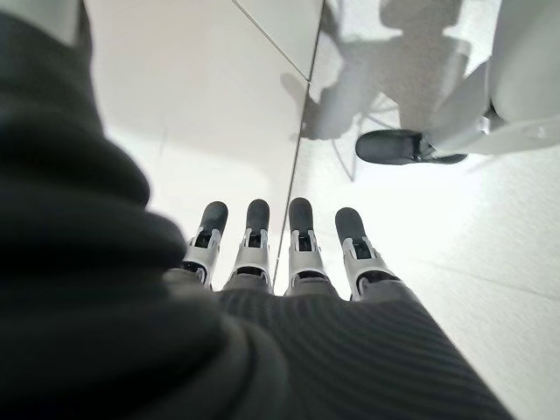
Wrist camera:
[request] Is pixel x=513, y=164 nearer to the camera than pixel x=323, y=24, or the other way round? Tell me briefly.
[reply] It looks like pixel x=513, y=164 is nearer.
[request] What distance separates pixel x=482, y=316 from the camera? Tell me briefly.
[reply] It's about 17.9 in away.
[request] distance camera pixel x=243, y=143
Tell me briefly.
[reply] Somewhere near 11.7 in.
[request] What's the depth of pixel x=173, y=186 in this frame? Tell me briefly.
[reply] I'd say 8.3 in.
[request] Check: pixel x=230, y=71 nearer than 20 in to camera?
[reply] Yep
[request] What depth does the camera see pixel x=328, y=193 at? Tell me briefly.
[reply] The depth is 20.6 in.
